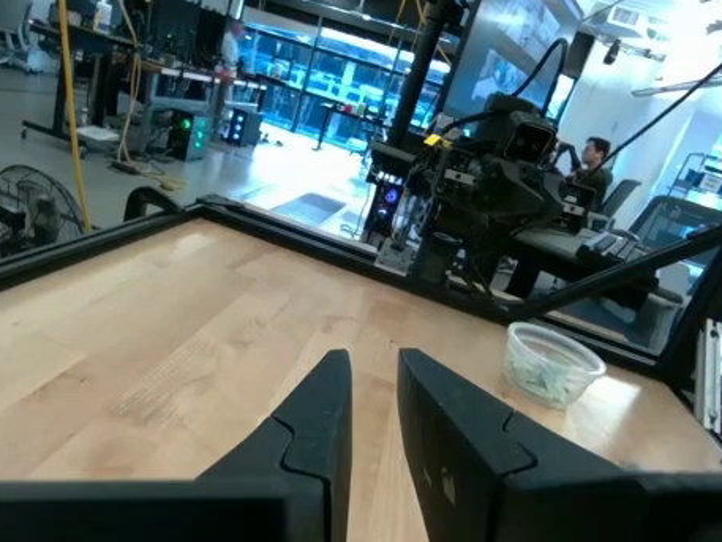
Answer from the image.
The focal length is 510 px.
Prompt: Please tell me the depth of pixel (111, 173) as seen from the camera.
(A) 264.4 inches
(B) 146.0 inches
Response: (B) 146.0 inches

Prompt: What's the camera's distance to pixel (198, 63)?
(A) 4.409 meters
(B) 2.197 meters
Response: (A) 4.409 meters

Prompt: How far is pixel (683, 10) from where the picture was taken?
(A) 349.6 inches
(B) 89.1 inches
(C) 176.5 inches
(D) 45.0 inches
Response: (C) 176.5 inches

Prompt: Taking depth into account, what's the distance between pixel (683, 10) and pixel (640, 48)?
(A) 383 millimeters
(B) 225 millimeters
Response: (A) 383 millimeters

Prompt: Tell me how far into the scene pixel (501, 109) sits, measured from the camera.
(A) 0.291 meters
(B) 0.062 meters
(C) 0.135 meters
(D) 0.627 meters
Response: (D) 0.627 meters

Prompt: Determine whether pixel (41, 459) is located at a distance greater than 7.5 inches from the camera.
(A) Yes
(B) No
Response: (A) Yes

